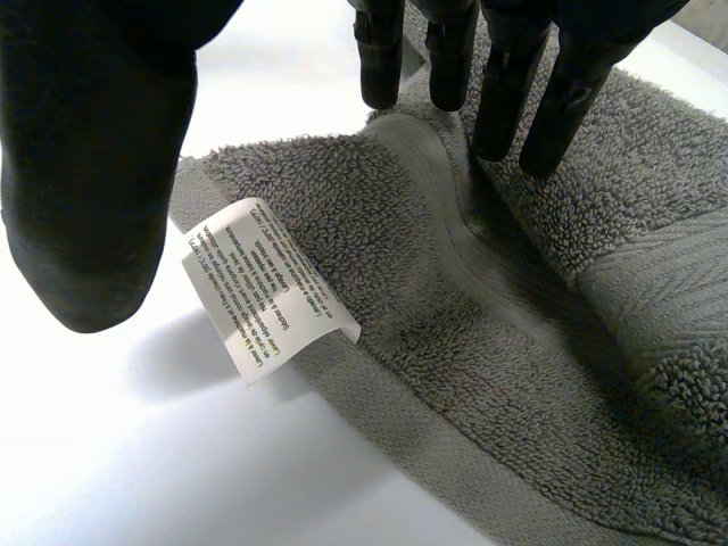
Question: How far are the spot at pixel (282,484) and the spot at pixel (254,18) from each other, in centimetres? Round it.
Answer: Looks like 26 cm.

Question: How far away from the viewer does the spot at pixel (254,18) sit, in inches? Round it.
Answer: Somewhere near 11 in.

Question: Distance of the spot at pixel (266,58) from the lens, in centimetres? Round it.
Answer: 25 cm from the camera.

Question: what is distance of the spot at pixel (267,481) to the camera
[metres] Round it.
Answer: The spot at pixel (267,481) sits about 0.13 m away.

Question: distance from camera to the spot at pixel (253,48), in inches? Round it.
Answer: Approximately 10 in.

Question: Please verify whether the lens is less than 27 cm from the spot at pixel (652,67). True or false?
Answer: False.

